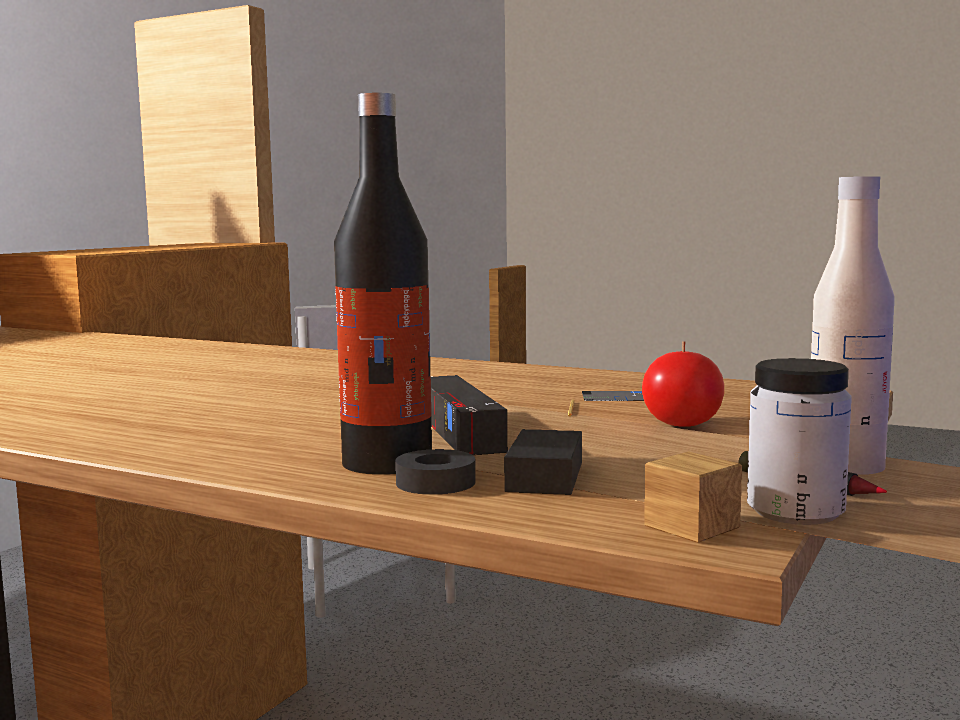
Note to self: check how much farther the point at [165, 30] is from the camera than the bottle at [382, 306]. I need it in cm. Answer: about 145.3 centimeters
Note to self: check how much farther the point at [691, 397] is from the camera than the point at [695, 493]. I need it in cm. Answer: about 28.4 centimeters
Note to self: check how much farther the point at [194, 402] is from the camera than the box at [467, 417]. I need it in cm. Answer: about 25.3 centimeters
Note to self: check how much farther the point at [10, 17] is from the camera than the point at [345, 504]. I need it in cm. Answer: about 249.0 centimeters
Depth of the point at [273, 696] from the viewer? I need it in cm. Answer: about 223.1 centimeters
